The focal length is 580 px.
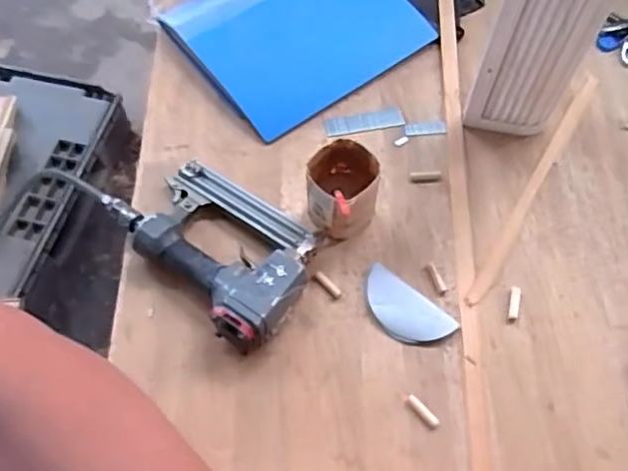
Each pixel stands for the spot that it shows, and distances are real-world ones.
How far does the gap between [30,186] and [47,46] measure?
580 millimetres

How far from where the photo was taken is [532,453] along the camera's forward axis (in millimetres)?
584

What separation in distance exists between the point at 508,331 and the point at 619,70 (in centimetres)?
44.7

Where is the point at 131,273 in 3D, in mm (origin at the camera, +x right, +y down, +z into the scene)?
(-217, 46, 693)

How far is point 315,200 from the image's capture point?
0.654 m

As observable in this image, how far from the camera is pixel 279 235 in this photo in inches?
26.62

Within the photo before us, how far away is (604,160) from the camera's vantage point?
75.2 cm

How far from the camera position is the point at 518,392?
61.4 cm

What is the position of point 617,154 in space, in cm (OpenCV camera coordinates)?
(39.9, -10.7, 75.5)

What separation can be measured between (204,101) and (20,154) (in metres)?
0.901

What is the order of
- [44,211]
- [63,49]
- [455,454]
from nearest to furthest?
[455,454] → [44,211] → [63,49]

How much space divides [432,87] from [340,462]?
1.739ft

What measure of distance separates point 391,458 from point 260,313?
0.199m

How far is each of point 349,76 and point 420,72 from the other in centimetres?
10.6

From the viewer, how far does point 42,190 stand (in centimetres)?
144.4

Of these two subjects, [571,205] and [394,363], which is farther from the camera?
[571,205]

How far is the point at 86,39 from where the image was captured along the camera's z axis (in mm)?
1800

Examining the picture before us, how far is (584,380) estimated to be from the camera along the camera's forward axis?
61.9 centimetres

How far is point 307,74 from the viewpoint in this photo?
86.6cm

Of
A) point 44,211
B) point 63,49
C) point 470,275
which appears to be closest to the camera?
point 470,275

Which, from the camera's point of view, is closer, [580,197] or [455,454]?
[455,454]

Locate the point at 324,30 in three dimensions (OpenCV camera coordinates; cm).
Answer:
(1.6, -30.1, 84.9)

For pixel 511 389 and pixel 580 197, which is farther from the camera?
pixel 580 197
